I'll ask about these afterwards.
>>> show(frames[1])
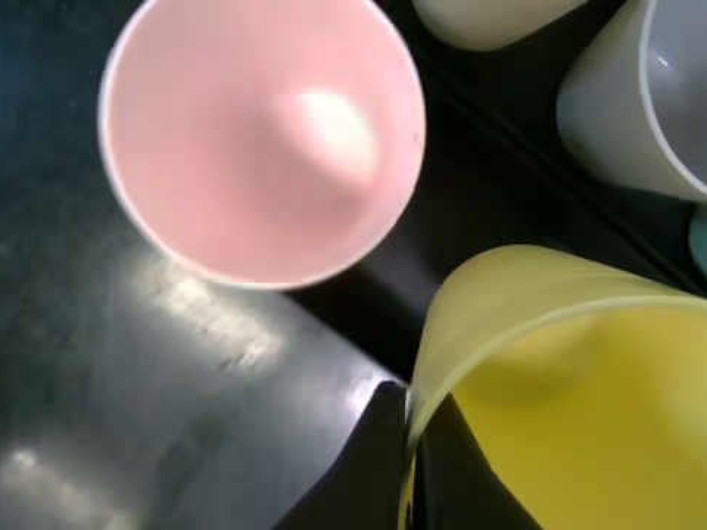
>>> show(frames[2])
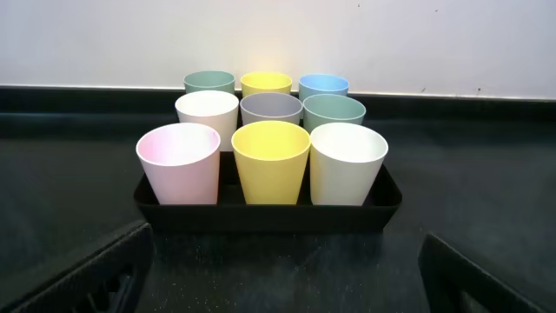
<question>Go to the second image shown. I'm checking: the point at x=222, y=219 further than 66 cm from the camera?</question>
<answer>no</answer>
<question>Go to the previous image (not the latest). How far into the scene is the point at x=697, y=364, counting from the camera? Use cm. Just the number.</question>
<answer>10.2</answer>
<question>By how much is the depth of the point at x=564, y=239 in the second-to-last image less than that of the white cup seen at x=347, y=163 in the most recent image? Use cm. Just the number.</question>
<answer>5.0</answer>
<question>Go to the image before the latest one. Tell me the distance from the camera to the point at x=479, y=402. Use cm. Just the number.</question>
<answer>14.8</answer>
